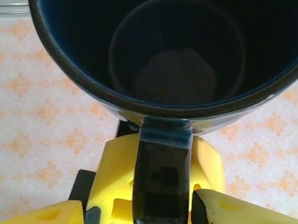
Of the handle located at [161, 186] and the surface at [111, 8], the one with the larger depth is the surface at [111, 8].
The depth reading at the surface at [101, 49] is 14.6 cm.
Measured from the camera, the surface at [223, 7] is 14.9 cm away.
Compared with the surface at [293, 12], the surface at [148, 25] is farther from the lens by 5.0 cm.
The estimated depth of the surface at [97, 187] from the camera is 12.9 cm.
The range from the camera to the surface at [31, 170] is 68.5 cm.
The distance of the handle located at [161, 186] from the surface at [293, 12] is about 7.3 cm.
